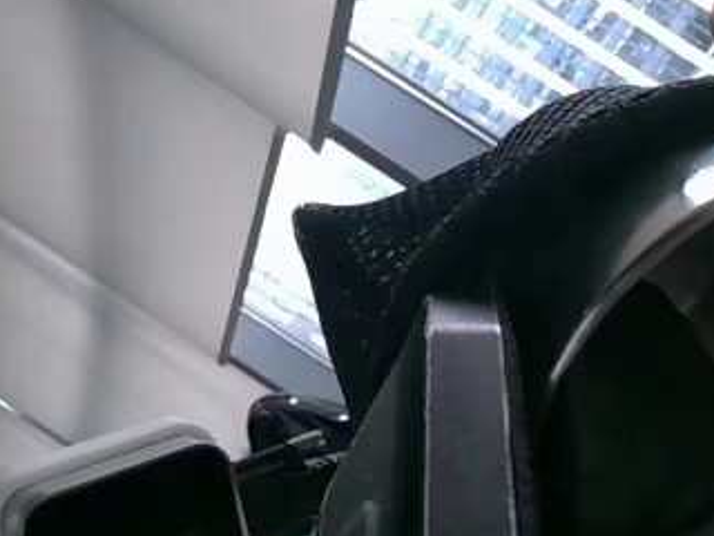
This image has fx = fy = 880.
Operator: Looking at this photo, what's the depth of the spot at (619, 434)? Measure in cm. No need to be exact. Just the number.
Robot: 6
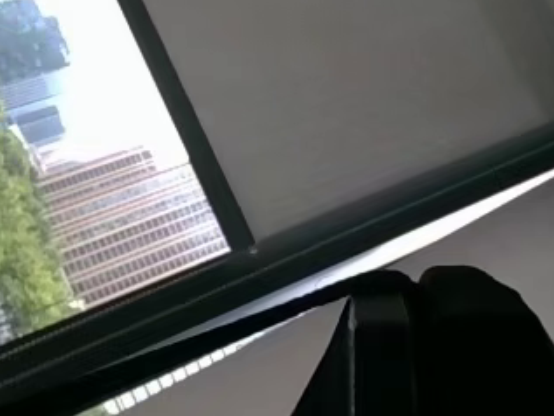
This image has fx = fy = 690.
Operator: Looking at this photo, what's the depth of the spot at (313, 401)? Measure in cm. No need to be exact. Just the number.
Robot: 7
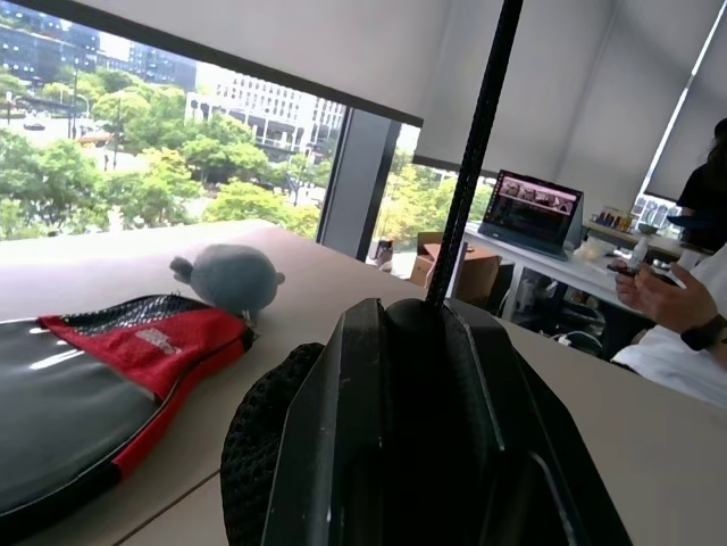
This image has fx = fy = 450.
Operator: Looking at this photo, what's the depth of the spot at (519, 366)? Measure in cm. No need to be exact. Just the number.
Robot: 7
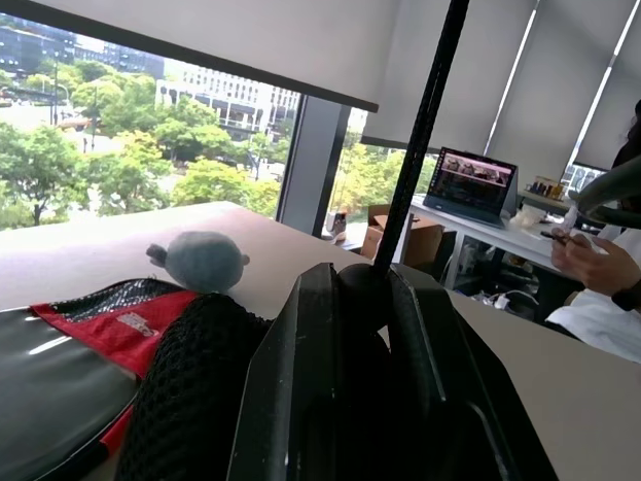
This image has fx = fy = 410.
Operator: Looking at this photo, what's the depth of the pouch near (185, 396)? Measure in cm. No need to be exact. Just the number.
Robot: 8
